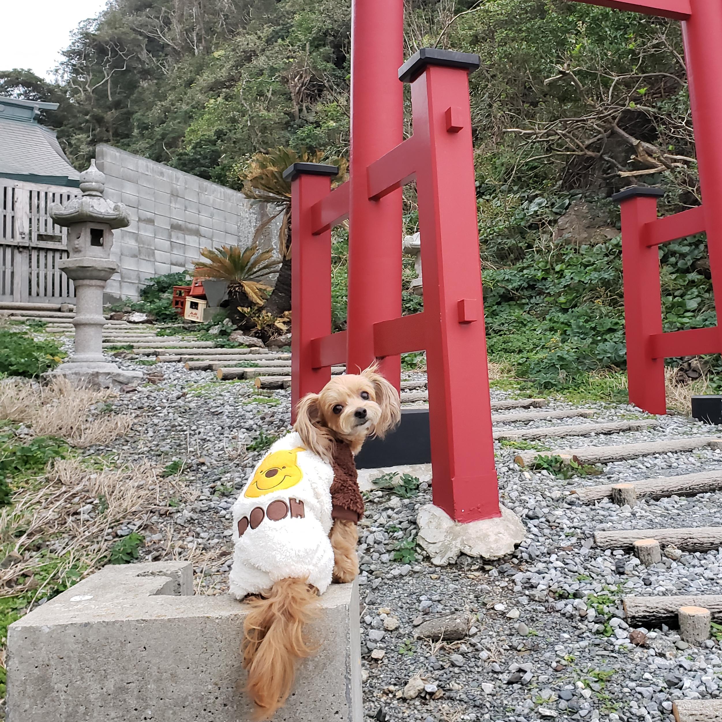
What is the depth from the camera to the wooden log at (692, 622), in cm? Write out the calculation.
Opposite edges: (693, 605), (693, 644)
Real span parallel to the image plane ≈ 12.1 cm
Span in pixels = 644 − 605 = 39 px
Focal length ≈ 870 px
Distance = focal length × real span / span in pixels = 870 × 12.1 / 39 = 269.9 cm
